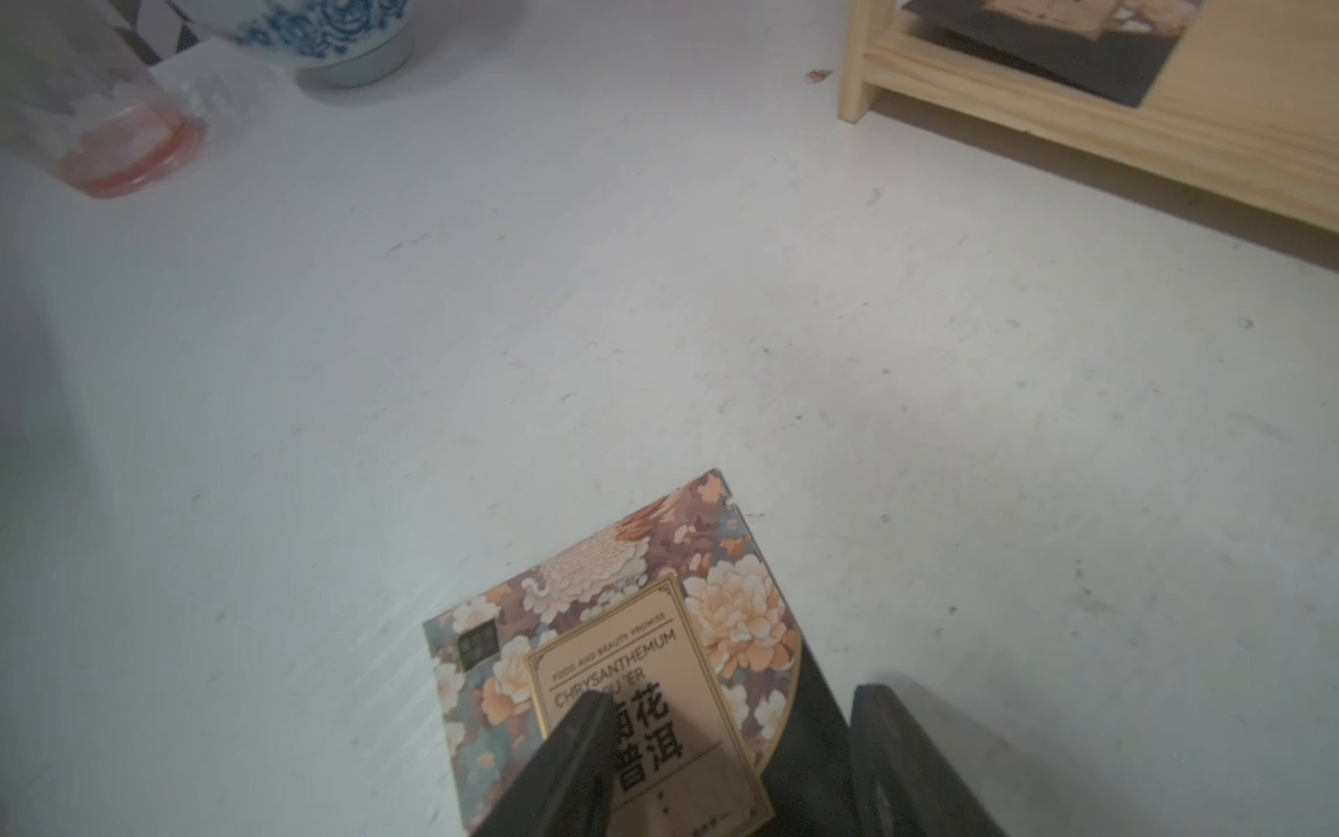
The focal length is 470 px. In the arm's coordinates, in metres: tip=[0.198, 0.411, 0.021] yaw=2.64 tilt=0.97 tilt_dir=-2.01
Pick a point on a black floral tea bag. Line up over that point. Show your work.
Black floral tea bag: at (629, 615)
Going straight down, the gripper lands at: (702, 701)
Gap right in the image ~ -0.018 m
Gap up in the image ~ 0.018 m
Image right, in the arm's axes = (cos(yaw), sin(yaw)) = (cos(2.64), sin(2.64)) = (-0.877, 0.481)
Image up, in the arm's axes = (-sin(yaw), cos(yaw)) = (-0.481, -0.877)
Move = gap right * image right + gap up * image up = -0.018 * (-0.877, 0.481) + 0.018 * (-0.481, -0.877) = (0.007, -0.024) m
Goal = tip + move = (0.198, 0.411) + (0.007, -0.024) = (0.205, 0.387) m
Length of the move = sqrt(0.007**2 + (-0.024)**2) = 0.025 m
Lined up before the move (within 0.02 m)? 0.025 >= 0.02, so no
